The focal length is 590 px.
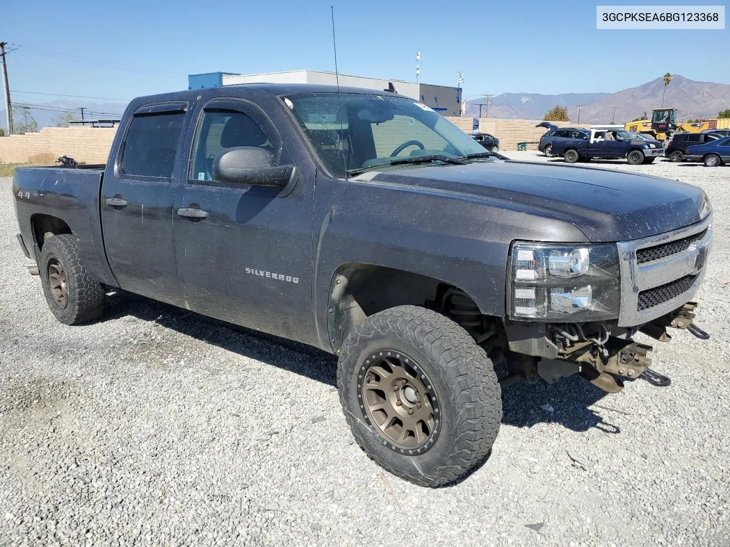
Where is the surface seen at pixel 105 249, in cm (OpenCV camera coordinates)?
(-203, -19, 462)

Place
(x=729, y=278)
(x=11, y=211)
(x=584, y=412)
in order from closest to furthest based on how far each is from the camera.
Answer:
(x=584, y=412), (x=729, y=278), (x=11, y=211)

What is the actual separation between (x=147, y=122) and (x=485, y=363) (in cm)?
312

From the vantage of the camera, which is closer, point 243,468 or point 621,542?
point 621,542

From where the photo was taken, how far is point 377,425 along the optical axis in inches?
122

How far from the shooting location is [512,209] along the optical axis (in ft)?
8.49

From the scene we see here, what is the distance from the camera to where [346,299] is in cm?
327

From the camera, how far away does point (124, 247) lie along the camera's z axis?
440 centimetres

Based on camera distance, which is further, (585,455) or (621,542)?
(585,455)

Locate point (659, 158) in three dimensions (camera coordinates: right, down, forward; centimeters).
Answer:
(1540, -601, 3092)

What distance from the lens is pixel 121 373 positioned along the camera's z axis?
4352 mm

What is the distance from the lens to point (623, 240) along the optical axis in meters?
2.55

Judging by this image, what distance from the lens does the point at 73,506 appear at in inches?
111

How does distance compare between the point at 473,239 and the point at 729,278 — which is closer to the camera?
the point at 473,239

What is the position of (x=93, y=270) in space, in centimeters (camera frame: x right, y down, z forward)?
(-225, -3, 490)

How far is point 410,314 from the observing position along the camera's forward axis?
290 cm

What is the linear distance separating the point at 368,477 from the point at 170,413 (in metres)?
1.42

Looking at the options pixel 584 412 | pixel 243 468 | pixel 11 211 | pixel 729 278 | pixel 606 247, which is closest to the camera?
pixel 606 247

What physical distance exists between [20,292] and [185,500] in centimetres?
494

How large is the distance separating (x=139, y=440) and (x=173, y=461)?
13.8 inches

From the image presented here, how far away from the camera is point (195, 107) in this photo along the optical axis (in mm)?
3973

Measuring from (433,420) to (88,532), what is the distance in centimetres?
165

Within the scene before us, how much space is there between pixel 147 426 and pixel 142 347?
1.41m
